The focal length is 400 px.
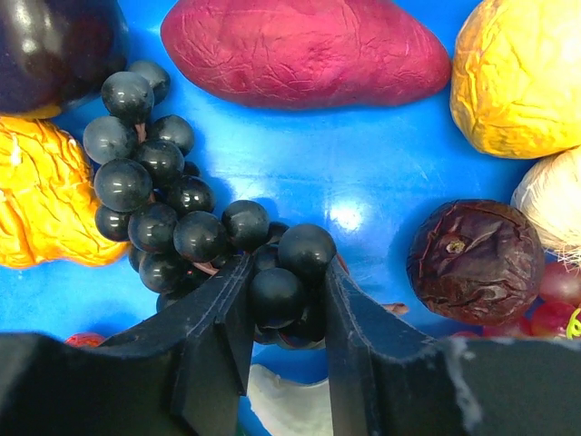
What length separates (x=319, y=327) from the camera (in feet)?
0.429

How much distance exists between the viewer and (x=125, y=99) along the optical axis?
5.60 inches

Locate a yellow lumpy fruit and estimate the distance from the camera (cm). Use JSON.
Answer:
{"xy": [542, 74], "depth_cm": 12.5}

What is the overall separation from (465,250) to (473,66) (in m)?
0.067

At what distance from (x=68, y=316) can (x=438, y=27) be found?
0.682 ft

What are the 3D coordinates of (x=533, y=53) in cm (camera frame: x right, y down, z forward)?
(7.9, -5.3, 12.5)

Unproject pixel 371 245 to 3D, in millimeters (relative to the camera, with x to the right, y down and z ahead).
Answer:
(37, 13, 178)

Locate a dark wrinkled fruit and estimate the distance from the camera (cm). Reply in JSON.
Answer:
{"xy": [474, 260], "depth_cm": 13.8}

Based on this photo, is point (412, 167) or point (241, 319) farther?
point (412, 167)

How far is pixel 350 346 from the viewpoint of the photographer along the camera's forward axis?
70 millimetres

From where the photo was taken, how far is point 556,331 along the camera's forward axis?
13.5 centimetres

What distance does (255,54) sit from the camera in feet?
0.416

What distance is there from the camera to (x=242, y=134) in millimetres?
177

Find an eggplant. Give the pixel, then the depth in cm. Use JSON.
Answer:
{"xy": [11, 50], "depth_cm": 12.2}

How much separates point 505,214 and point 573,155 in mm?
32

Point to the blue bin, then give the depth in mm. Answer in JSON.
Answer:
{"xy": [366, 173], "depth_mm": 177}

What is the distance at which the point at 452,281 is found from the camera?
14.1 centimetres

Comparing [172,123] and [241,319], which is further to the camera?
[172,123]

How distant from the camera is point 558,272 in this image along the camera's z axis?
0.146 m

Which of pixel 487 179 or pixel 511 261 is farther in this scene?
pixel 487 179

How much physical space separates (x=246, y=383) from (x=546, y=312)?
0.111m

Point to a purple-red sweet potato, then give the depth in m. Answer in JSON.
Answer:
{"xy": [306, 50], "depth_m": 0.127}
